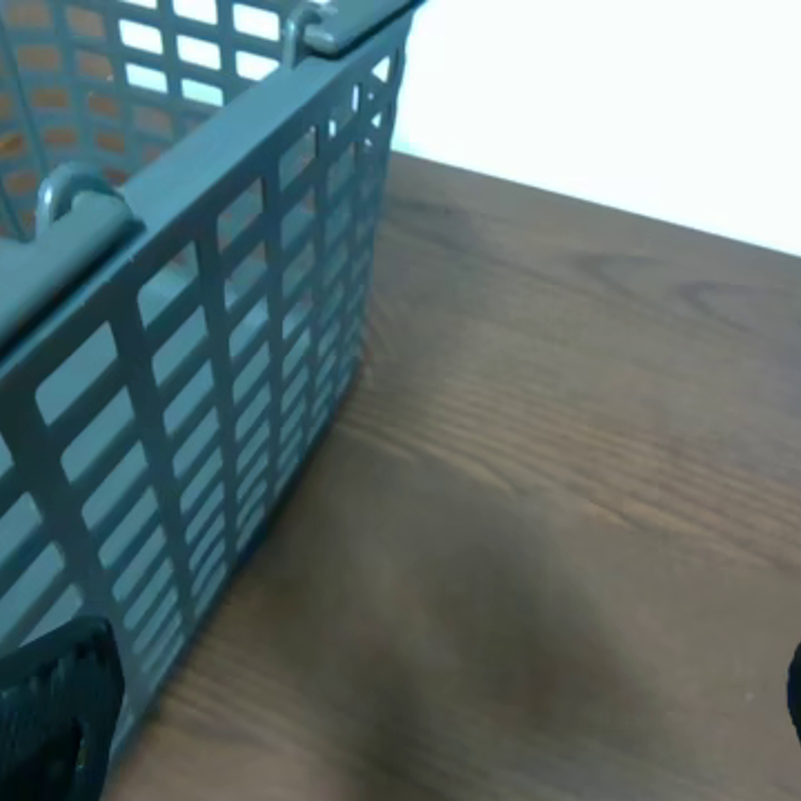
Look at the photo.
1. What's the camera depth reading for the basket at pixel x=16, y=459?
The scene depth at the basket at pixel x=16, y=459 is 15.0 centimeters.
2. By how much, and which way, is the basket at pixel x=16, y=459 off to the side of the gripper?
The lateral shift required before the jaws line up with the basket at pixel x=16, y=459 is 9.0 centimeters to the left.
